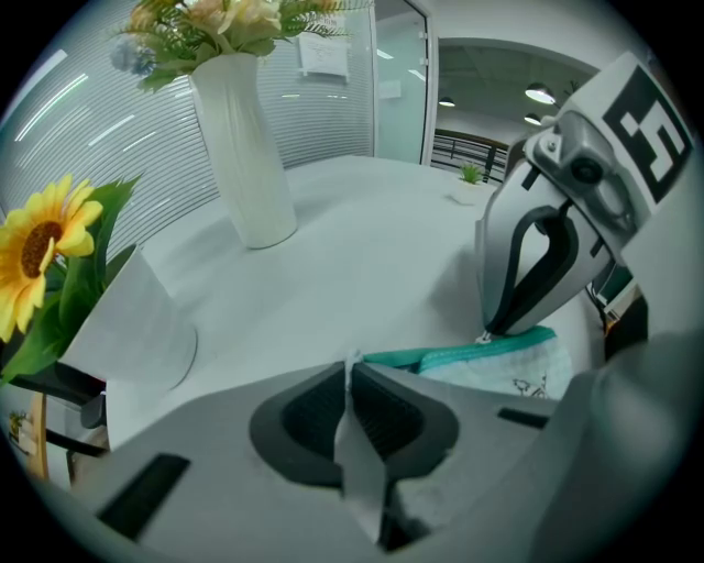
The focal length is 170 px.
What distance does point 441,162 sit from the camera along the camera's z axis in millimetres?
2043

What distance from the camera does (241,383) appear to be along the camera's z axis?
0.100 meters

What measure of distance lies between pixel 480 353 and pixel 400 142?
2076 millimetres

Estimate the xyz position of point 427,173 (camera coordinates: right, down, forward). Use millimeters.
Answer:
(262, -368, 473)

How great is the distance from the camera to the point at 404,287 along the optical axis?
15.5 cm

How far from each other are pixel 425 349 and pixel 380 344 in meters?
0.034

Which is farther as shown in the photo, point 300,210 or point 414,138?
point 414,138

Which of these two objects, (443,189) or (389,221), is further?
(443,189)

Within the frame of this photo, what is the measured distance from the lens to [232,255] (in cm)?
21.3

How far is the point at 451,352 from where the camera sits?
91 mm

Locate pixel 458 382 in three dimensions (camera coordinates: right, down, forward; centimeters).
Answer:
(7.2, 6.7, 8.9)

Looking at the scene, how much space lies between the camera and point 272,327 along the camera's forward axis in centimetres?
13.3

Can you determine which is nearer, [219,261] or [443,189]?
[219,261]

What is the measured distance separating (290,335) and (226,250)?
0.663 feet

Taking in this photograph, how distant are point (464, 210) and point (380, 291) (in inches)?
10.62

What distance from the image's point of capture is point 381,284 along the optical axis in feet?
0.523

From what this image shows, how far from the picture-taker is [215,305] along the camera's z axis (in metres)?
0.153

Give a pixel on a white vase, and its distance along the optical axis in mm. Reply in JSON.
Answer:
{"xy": [252, 153], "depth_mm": 138}
